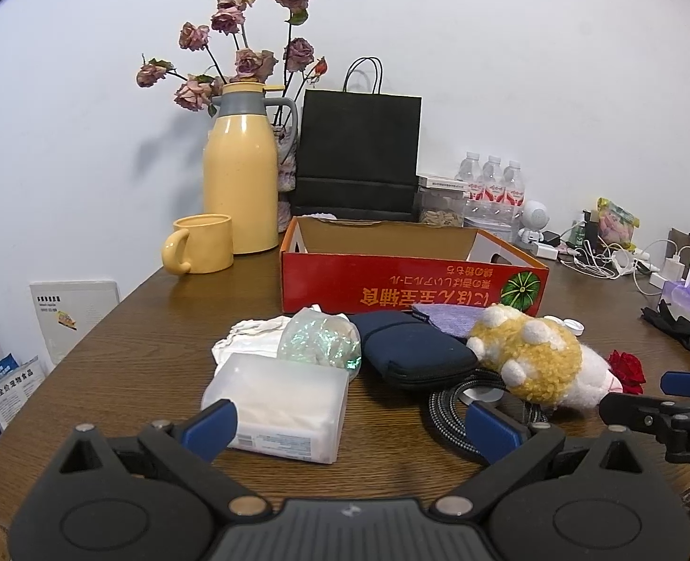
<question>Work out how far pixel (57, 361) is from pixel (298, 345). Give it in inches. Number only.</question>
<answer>50.7</answer>
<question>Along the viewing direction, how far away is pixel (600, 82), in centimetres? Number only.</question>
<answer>74.2</answer>
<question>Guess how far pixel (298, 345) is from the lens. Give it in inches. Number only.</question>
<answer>9.6</answer>
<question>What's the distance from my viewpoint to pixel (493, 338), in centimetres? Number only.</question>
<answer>24.8</answer>
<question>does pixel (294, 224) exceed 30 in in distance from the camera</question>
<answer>No.</answer>
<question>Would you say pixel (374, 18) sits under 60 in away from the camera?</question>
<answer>Yes.</answer>
